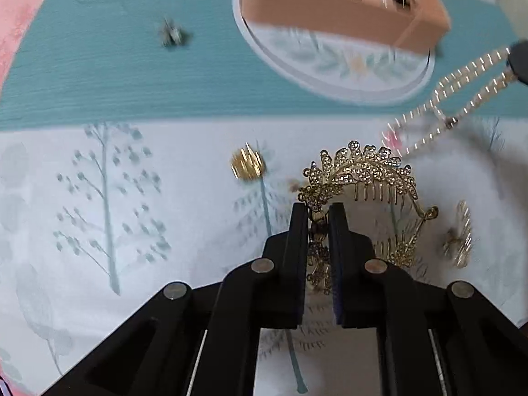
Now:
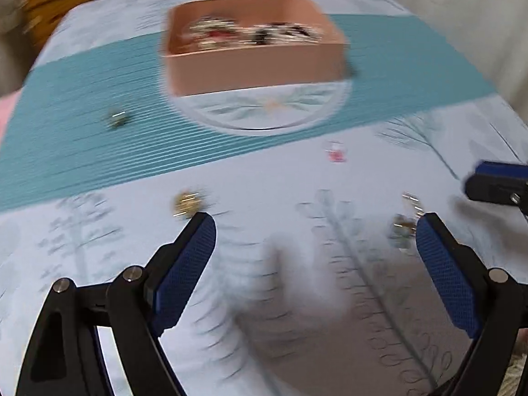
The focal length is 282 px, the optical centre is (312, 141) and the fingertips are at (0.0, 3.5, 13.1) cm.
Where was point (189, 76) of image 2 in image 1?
[269, 6]
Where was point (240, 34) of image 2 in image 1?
out of view
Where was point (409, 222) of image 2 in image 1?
[459, 236]
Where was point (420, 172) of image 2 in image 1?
[478, 183]
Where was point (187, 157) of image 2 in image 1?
[251, 103]
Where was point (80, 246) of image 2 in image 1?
[109, 190]
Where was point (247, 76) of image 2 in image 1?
[335, 23]
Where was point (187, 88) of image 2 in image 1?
[262, 18]
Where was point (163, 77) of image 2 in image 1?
out of view
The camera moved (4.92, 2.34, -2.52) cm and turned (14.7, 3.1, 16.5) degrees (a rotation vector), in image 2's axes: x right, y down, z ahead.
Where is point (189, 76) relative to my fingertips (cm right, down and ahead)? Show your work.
Match in image 1: (269, 6)
Lens distortion: too large to triangulate
Estimated depth: about 23.2 cm
Right of the camera: about -11.1 cm
Down from the camera: about -5.9 cm
Offset = (right, down, depth) - fingertips = (-11.1, -5.9, 23.2) - (0.0, 3.5, 13.1) = (-11.1, -9.4, 10.1) cm
Would the fingertips close on that exact spot? no
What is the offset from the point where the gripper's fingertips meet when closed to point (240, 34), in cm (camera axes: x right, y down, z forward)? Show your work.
Match in image 1: out of view, so can't triangulate
Estimated depth: about 29.7 cm
Right of the camera: about -8.2 cm
Down from the camera: about -12.2 cm
Offset = (right, down, depth) - fingertips = (-8.2, -12.2, 29.7) - (0.0, 3.5, 13.1) = (-8.2, -15.7, 16.6) cm
Would the fingertips close on that exact spot? no
